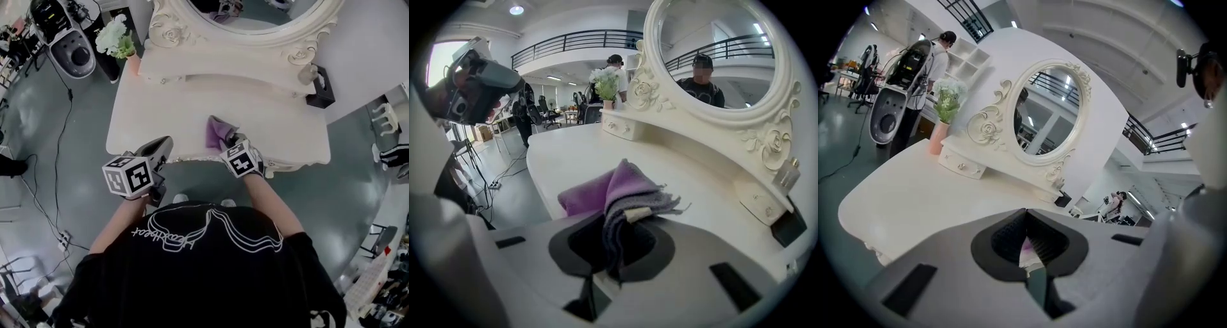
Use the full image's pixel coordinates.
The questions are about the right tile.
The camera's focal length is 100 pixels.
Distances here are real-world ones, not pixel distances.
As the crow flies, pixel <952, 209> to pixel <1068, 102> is 400.3 centimetres.
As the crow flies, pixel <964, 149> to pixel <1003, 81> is 32.4 centimetres.
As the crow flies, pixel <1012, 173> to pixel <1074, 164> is 54.8 centimetres.
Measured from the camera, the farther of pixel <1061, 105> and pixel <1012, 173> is pixel <1061, 105>.
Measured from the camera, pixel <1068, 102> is 296.1 centimetres away.
